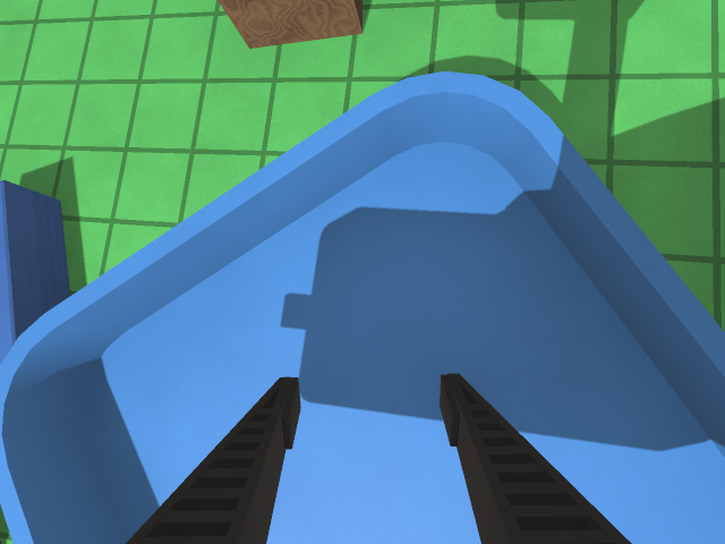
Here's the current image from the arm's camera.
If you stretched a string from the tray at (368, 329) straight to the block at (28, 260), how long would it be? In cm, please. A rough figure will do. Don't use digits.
Thirteen centimetres.
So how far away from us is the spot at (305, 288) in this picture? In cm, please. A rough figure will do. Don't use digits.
Fifteen centimetres.
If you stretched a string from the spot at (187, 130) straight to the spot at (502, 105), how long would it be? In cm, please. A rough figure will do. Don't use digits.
Twelve centimetres.
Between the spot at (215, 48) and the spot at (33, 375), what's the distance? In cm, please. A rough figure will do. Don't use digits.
Fourteen centimetres.
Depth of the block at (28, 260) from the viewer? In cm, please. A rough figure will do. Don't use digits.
Fifteen centimetres.
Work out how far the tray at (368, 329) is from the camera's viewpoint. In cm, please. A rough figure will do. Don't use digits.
Fourteen centimetres.
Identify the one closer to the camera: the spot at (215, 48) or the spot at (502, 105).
The spot at (502, 105).
